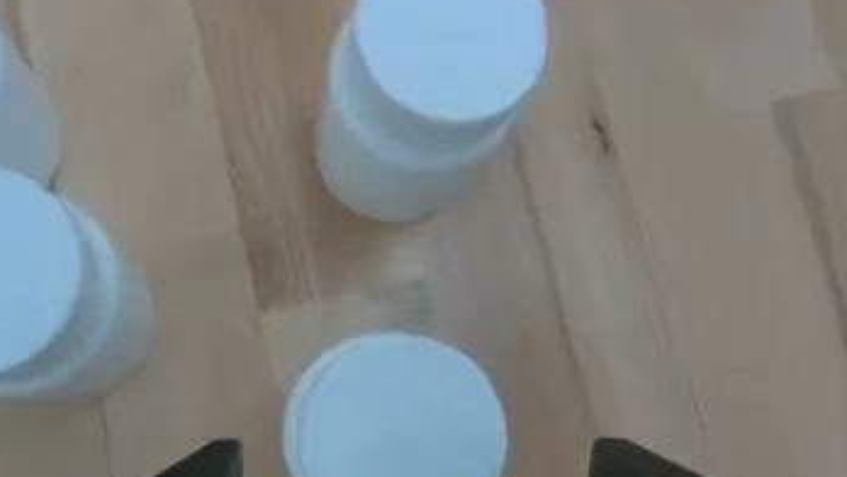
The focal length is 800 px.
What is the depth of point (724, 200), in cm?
21.8
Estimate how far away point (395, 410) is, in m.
0.134
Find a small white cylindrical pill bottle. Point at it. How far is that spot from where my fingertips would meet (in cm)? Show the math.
Where the fingertips would meet: at (417, 472), depth ≈ 10.9 cm
Small white cylindrical pill bottle: at (393, 436), depth ≈ 13.3 cm
Forward = object depth - fingertip depth = 13.3 - 10.9 = 2.4 cm
Right of the fingertips ≈ -0.2 cm
Down from the fingertips ≈ -0.2 cm
Total distance = √(forward² + right² + down²) = √(2.4² + (-0.2)² + (-0.2)²) = 2.4 cm
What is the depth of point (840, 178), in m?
0.223
